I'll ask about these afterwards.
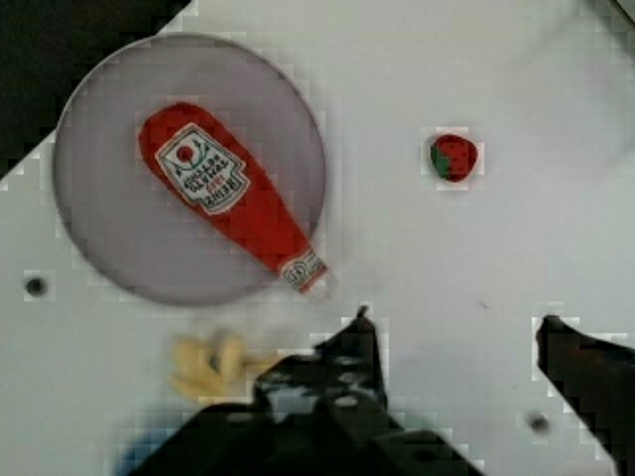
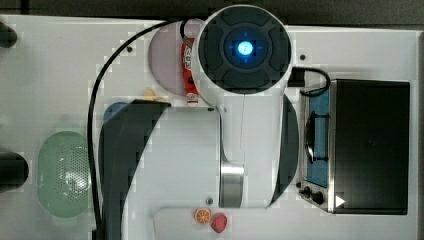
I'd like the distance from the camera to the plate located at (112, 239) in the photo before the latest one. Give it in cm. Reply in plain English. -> The depth is 55.0 cm.
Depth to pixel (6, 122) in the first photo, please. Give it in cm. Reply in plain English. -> Around 120.0 cm.
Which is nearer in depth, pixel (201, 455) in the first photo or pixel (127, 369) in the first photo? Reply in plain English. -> Pixel (201, 455) in the first photo is nearer the lens.
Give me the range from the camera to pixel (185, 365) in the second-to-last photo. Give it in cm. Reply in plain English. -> Its depth is about 56.7 cm.
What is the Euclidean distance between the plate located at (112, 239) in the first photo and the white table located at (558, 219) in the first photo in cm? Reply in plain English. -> 40.9 cm or so.
